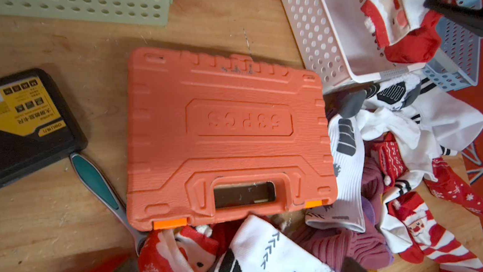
If the arm reached for the image centre instead of the red snowflake sock at column 450, row 189, which way would it need to shift to reach the red snowflake sock at column 450, row 189, left or right?
right
If the robot turns its camera a little to the right, does the red snowflake sock at column 450, row 189 move toward the middle of the view?
yes
